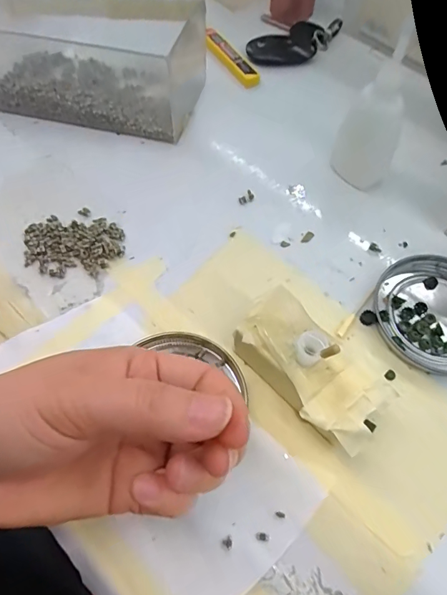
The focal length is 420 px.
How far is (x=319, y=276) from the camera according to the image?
0.281m

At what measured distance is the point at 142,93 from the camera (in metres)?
0.365

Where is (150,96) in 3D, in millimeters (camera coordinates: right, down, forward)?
(-63, -172, 363)

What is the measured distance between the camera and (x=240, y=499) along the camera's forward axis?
0.212 metres

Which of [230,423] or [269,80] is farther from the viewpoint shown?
[269,80]

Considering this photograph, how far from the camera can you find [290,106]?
0.377m

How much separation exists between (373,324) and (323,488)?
101mm

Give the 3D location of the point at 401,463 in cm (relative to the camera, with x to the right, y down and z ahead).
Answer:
(9.4, 8.8, 22.4)

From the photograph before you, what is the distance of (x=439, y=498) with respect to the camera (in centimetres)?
21.5

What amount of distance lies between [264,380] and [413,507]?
98 mm

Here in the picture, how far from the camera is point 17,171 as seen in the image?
0.348 meters

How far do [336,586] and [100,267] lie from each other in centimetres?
22.2

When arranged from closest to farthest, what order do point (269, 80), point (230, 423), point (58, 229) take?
point (230, 423), point (58, 229), point (269, 80)

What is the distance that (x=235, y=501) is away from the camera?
212 millimetres

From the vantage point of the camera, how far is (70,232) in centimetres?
29.2

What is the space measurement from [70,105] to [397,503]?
1.166ft

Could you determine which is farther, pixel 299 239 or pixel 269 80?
pixel 269 80

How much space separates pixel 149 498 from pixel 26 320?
158mm

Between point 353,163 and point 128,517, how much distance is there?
0.860ft

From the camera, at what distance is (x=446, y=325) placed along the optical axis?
26.1cm

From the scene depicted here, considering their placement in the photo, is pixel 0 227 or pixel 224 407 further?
pixel 0 227

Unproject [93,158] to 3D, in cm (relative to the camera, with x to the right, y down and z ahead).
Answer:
(-10.6, -11.4, 34.7)

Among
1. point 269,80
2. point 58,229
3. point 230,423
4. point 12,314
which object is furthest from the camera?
point 269,80
